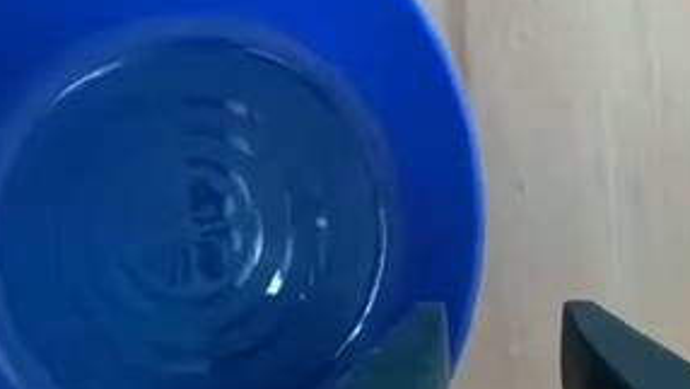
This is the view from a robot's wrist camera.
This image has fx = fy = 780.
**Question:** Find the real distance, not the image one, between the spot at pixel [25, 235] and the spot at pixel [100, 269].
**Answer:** Straight-line distance, the spot at pixel [25, 235] to the spot at pixel [100, 269]: 1.7 cm.

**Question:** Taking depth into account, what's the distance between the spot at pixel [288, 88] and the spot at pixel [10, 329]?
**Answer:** A straight line from the spot at pixel [288, 88] to the spot at pixel [10, 329] would be 7.5 cm long.

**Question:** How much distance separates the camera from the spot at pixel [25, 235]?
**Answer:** The camera sees the spot at pixel [25, 235] at a depth of 17.2 cm.

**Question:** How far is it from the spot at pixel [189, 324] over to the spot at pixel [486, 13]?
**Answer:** In the real scene, the spot at pixel [189, 324] and the spot at pixel [486, 13] are separated by 8.9 cm, point to point.

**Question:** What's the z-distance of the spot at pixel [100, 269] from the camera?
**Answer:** The distance from the camera to the spot at pixel [100, 269] comes out to 16.9 cm.

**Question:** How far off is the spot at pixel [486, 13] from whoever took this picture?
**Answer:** The z-distance from the camera to the spot at pixel [486, 13] is 16.5 cm.

